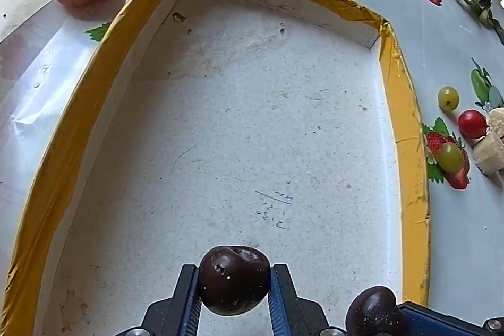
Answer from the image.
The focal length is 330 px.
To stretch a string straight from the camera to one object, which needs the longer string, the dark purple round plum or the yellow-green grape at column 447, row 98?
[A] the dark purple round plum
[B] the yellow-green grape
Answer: B
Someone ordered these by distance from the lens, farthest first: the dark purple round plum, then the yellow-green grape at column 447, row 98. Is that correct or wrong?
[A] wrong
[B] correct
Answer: A
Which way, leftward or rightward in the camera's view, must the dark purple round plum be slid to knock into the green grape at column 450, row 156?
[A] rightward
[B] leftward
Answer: A
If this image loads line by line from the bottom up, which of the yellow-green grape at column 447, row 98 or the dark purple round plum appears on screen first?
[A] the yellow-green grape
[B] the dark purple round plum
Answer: B
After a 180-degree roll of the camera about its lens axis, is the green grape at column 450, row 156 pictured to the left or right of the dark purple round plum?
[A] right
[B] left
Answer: B
